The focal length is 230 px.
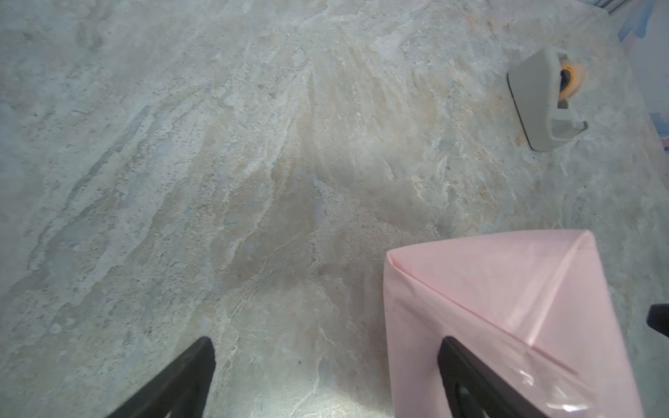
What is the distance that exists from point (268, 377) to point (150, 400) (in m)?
0.135

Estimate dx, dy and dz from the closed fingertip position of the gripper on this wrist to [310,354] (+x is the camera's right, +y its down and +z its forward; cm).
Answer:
(-1.4, 5.6, 9.7)

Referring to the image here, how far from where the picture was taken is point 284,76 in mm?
239

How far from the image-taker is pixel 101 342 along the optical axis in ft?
0.513

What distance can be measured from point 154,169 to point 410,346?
214 millimetres

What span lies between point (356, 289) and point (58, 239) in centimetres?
22.2

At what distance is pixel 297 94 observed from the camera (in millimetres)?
239

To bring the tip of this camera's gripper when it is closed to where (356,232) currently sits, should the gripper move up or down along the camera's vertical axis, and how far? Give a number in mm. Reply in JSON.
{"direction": "up", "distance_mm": 34}

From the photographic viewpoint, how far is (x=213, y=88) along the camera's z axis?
0.215 meters

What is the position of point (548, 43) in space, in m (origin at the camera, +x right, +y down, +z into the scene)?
(0.376, -0.274, 0.402)

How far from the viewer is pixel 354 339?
0.203 meters

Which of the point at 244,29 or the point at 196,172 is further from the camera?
the point at 244,29

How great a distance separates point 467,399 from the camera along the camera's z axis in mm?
79

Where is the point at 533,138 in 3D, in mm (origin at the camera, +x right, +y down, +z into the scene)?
(281, -97, 322)

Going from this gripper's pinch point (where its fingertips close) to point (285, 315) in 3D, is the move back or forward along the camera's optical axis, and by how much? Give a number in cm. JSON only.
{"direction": "forward", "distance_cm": 9.8}

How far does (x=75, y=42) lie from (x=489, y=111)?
1.449 feet

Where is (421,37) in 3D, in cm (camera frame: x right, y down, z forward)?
(12.3, -21.9, 31.1)

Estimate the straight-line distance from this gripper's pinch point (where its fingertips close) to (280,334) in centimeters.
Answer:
10.9

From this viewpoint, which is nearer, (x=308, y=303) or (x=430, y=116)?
(x=308, y=303)

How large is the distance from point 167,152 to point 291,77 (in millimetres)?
136

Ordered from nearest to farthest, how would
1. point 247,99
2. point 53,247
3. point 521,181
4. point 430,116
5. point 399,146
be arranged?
point 53,247 < point 247,99 < point 399,146 < point 430,116 < point 521,181

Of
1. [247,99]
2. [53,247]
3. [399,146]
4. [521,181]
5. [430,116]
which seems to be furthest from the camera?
[521,181]

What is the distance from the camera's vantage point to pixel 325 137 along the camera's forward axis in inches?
9.34

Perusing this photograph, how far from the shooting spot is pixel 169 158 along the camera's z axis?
192 mm

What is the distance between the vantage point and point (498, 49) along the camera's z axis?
355mm

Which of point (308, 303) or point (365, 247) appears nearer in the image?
point (308, 303)

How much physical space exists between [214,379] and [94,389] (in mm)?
71
